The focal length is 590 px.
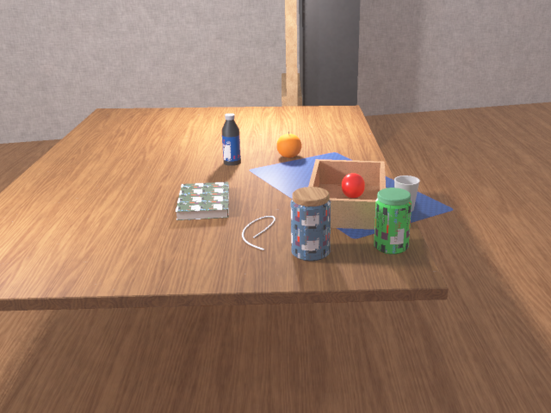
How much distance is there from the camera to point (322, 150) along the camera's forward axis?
204.3 centimetres

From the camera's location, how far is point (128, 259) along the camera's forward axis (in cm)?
135.7

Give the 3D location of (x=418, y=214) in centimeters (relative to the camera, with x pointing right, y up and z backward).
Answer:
(37.6, -2.1, -153.5)

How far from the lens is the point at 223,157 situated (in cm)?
192.6

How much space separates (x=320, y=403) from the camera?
69.11 inches

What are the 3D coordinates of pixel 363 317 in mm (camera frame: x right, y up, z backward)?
(323, -408, -2152)

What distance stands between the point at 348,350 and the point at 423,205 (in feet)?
2.118

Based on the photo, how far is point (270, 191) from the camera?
1708 millimetres

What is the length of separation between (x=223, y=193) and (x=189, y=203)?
10.6 cm

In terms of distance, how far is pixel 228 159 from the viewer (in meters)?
1.908

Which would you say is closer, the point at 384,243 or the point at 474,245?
the point at 384,243

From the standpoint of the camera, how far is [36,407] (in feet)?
5.886

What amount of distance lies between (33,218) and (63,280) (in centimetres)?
36.9

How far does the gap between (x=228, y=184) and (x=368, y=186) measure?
404 millimetres

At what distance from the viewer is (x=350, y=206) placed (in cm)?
144.5

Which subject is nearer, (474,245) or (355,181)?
(355,181)

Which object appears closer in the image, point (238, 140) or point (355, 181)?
point (355, 181)
